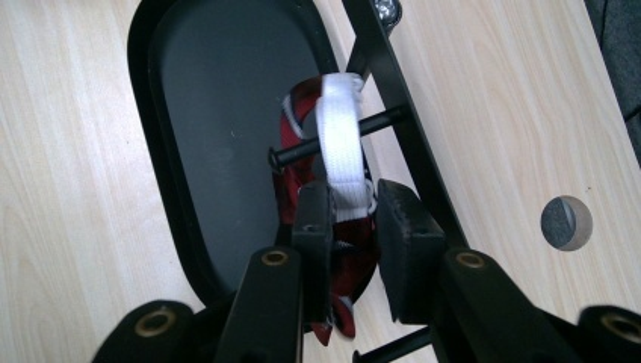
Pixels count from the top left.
1. quick q: the surface at (212,279) under 0.2 m from the cam?
No
2. Are the camera and the surface at (198,52) less than 0.1 m apart?
No
3. How far away does the surface at (250,82) sit from the point where this was shot?
0.278 m
4. Estimate the distance between the camera and the surface at (182,286).
0.268 m
5. How far away from the viewer does the surface at (224,189) sit?
0.272 m
6. How far does the surface at (625,254) lie from the point of view of this shot?
0.295 m
